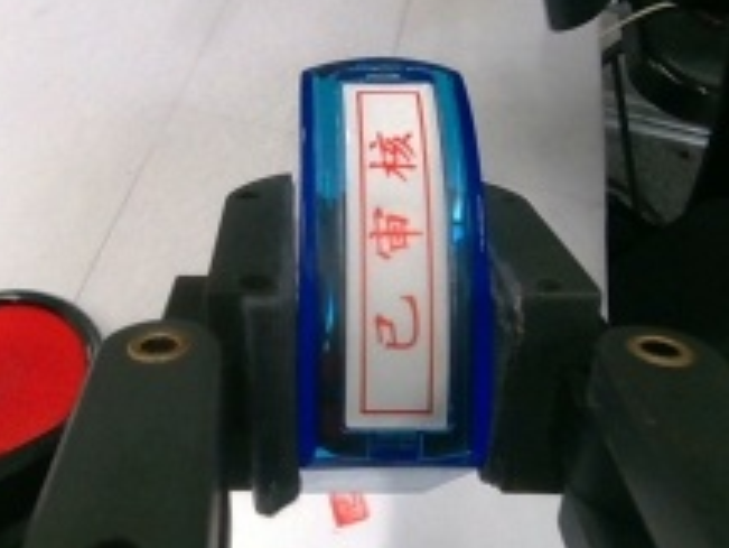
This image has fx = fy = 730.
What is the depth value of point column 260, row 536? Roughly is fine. 0.22 metres
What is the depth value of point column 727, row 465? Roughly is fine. 0.06 metres
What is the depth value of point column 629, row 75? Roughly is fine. 0.81 metres
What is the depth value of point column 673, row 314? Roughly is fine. 0.32 metres
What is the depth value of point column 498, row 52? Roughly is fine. 0.39 metres
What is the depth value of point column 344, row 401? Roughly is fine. 0.10 metres
